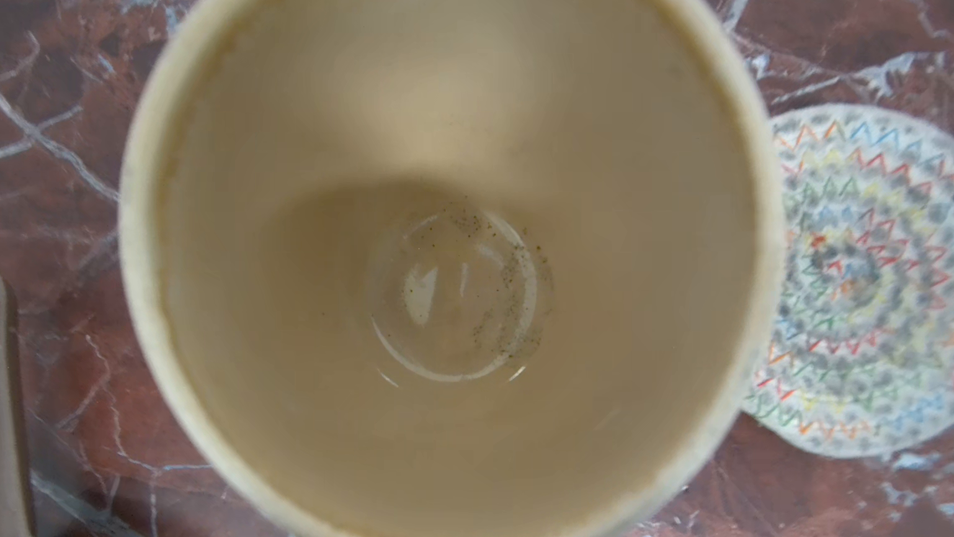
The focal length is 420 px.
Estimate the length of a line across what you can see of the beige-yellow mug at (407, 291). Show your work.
True span ≈ 8.3 cm
Opposite edges: (200, 450), (732, 45)
Apparent span = √((732 − 200)² + (450 − 45)²) = 669 px
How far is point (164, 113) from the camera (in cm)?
5.6
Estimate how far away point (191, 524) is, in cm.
15.4
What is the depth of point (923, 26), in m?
0.143
